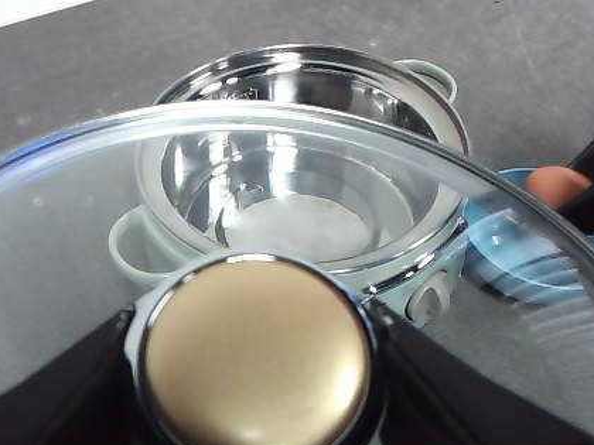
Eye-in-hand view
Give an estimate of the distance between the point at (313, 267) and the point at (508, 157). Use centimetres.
About 57 centimetres, straight-line.

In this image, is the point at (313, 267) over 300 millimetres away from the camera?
No

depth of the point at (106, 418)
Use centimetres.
It's about 10 centimetres away.

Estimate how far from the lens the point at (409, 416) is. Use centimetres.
Approximately 10 centimetres.

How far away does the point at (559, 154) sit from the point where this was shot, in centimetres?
The depth is 64 centimetres.

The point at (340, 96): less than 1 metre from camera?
Yes

